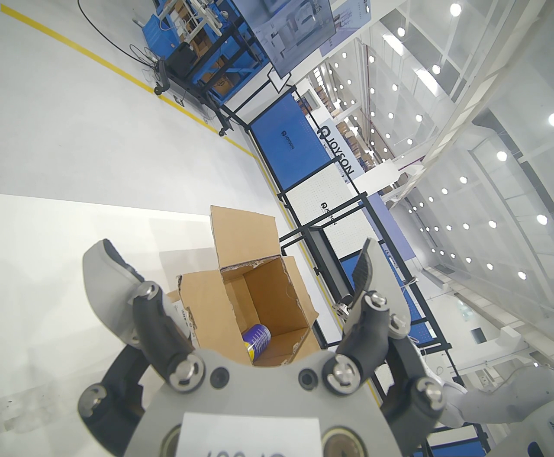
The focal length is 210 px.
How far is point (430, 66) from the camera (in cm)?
341.5
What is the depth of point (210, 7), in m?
2.097
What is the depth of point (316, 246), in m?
1.129
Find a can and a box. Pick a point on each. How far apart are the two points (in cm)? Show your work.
Can: at (256, 338), depth ≈ 51.5 cm
Box: at (256, 284), depth ≈ 67.4 cm
Offset across the image ≈ 9.5 cm
Depth offset = 67.4 − 51.5 = 15.9 cm
Total distance = √(offset across the image² + depth offset²) = √(9.5² + 15.9²) = 18.5 cm
